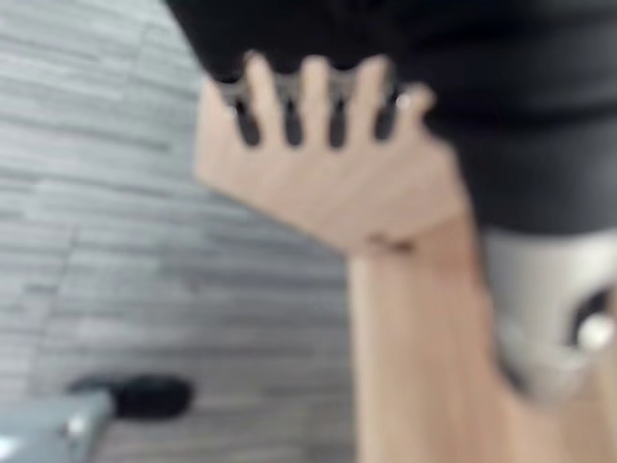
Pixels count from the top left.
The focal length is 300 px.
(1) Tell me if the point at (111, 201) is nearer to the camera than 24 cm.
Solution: no
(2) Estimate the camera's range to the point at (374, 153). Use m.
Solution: 0.350 m
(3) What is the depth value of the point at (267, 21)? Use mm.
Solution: 69 mm
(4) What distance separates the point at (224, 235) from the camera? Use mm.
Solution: 569 mm
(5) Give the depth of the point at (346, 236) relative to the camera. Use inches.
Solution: 22.7 in
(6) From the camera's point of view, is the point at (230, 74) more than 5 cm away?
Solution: yes
